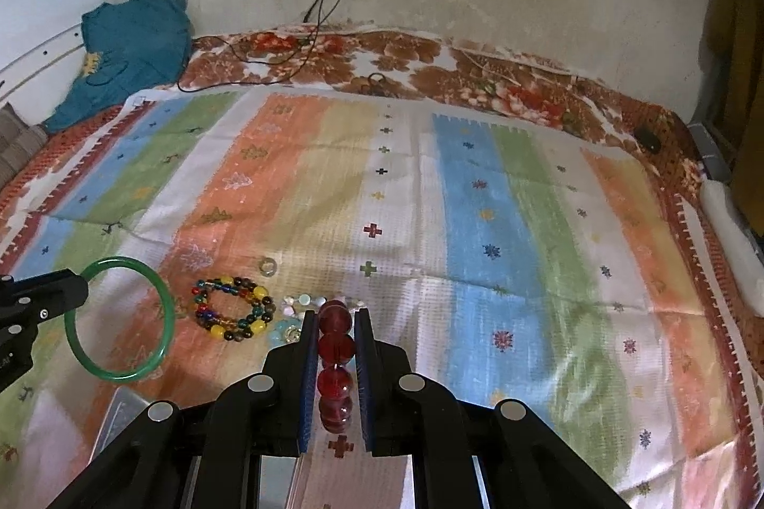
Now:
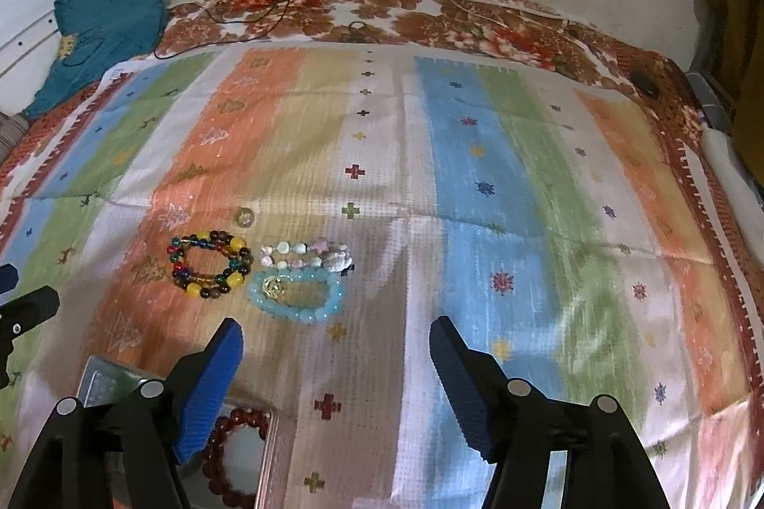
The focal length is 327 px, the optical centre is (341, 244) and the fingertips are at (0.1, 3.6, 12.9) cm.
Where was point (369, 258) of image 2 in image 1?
[384, 314]
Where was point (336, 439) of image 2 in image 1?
[348, 475]
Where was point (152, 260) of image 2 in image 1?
[175, 299]
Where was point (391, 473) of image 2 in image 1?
[397, 506]
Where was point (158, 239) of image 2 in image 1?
[180, 279]
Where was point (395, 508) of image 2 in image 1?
out of view
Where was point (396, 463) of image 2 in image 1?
[402, 497]
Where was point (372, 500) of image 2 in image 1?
out of view
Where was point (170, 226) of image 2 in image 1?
[193, 267]
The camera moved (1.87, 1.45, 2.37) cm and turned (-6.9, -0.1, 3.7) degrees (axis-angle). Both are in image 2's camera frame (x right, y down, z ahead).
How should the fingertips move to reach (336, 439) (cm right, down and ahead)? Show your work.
In image 1: (348, 475)
Lens distortion: too large to triangulate
Estimated depth ≈ 19.0 cm
Right of the camera ≈ -0.3 cm
Down from the camera ≈ 13.0 cm
From the fingertips = (right, down, depth) − fingertips = (-0.3, 13.0, 19.0) − (0.1, 3.6, 12.9) = (-0.4, 9.4, 6.1) cm
Between the fingers? no
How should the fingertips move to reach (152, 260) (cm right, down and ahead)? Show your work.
In image 1: (175, 299)
Lens distortion: too large to triangulate
Estimated depth ≈ 27.6 cm
Right of the camera ≈ -18.1 cm
Down from the camera ≈ 1.6 cm
From the fingertips = (right, down, depth) − fingertips = (-18.1, 1.6, 27.6) − (0.1, 3.6, 12.9) = (-18.2, -2.0, 14.7) cm
Between the fingers? no
